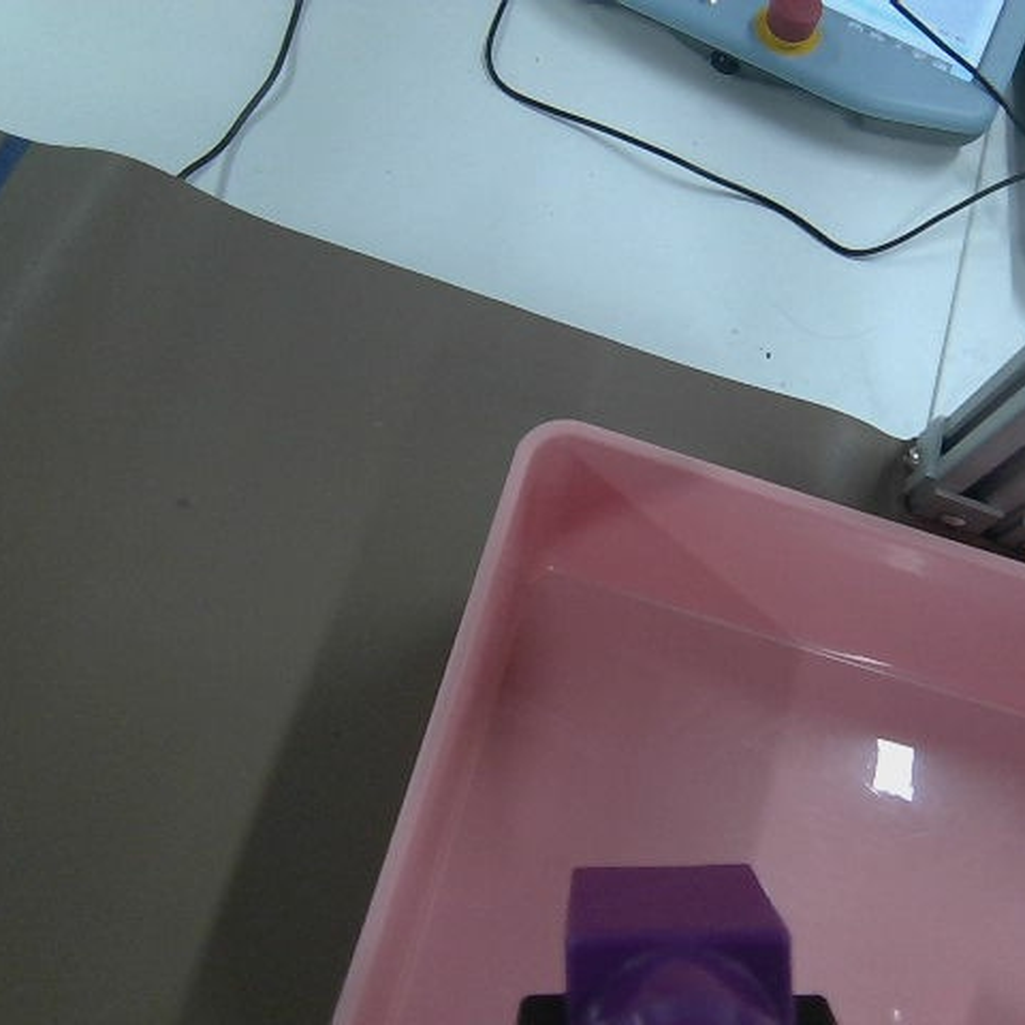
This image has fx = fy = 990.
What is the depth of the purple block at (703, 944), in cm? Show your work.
Actual size ~ 3.2 cm
Endpoints: (566, 944), (789, 944)
Size in the image = 789 - 566 = 223 px
Depth = focal length * actual size / size in the image = 990 * 3.2 / 223 = 14.2 cm
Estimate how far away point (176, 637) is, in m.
0.330
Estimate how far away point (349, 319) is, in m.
0.378
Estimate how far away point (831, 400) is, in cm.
52.0
